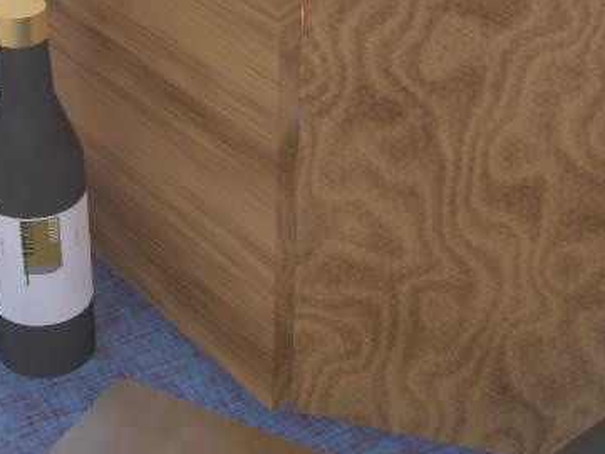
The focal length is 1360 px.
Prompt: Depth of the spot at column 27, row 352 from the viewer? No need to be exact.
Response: 80 cm from the camera.

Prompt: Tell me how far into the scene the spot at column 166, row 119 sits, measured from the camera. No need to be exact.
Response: I'd estimate 77 cm.

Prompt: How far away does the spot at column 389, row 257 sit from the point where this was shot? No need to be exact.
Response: That's 72 cm.

